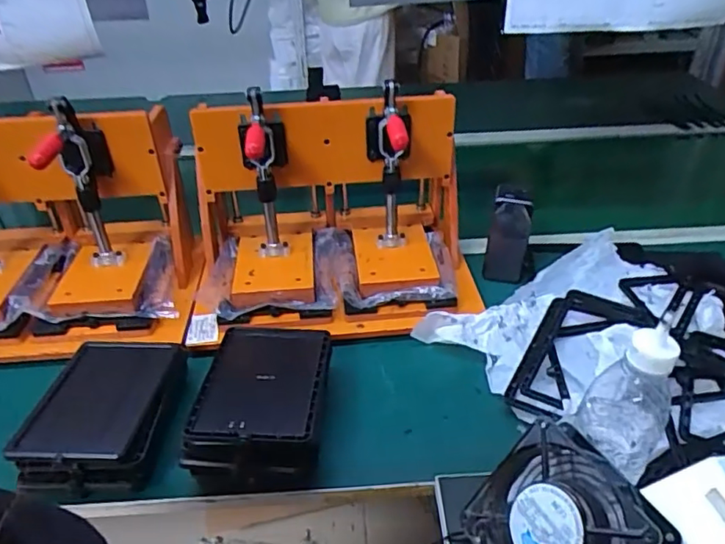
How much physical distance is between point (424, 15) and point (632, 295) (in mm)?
2254

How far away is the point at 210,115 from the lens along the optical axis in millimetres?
707

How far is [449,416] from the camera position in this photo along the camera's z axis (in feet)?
2.065

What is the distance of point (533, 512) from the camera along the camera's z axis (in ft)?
1.427

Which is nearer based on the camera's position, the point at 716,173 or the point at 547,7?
the point at 547,7

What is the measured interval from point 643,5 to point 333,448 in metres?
0.671

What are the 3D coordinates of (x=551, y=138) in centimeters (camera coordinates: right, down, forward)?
(43.8, -30.9, 132.1)

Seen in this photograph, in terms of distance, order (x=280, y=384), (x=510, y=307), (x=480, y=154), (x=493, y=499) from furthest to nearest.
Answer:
(x=480, y=154) > (x=510, y=307) > (x=280, y=384) > (x=493, y=499)

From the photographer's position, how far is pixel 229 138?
2.383 feet

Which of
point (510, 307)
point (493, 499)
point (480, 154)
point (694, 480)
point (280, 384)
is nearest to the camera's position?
point (694, 480)

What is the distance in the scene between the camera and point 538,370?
646 millimetres

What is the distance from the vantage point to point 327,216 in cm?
86.9

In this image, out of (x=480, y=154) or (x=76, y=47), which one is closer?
(x=76, y=47)

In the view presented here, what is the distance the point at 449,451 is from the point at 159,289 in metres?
0.422

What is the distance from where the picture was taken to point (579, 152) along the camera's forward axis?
1352 millimetres

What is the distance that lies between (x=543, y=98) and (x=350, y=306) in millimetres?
1070

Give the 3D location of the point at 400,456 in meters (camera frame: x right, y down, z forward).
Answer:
(0.039, 0.190, 0.587)

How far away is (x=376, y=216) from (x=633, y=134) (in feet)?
2.537

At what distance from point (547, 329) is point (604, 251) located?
201 millimetres

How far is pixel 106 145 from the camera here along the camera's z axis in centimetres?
72.1

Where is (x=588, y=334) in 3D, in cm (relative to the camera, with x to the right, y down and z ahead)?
(26.6, 7.4, 67.2)

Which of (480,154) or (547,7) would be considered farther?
(480,154)

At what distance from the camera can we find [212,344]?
699 millimetres
